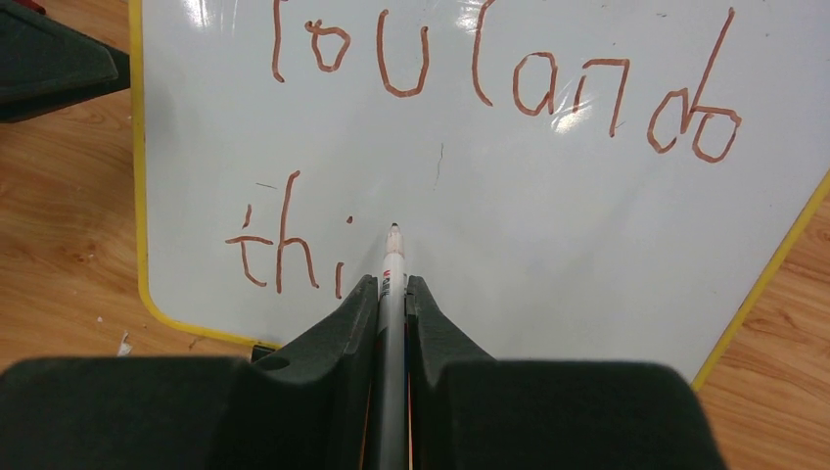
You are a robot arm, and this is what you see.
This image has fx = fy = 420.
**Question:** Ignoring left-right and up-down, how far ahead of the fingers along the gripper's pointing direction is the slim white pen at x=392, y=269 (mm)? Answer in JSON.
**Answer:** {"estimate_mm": 5}

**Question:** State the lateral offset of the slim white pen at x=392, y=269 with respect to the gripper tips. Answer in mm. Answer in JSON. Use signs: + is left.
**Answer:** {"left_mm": 1}

